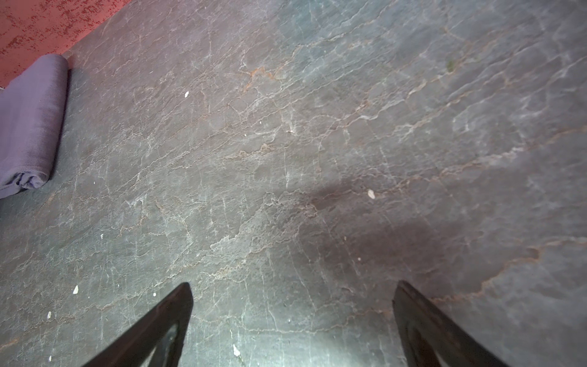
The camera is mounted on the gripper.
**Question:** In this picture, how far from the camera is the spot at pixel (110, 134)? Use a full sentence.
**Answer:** The spot at pixel (110, 134) sits 293mm from the camera.

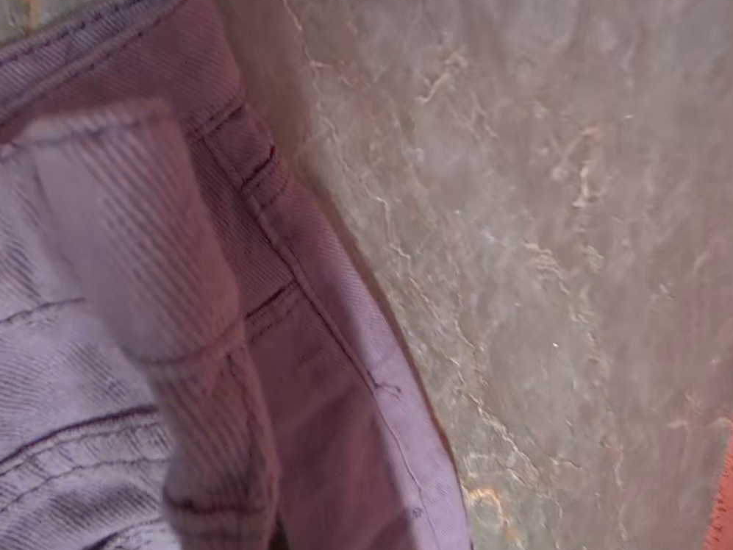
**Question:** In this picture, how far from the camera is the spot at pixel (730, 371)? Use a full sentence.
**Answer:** The spot at pixel (730, 371) sits 464mm from the camera.

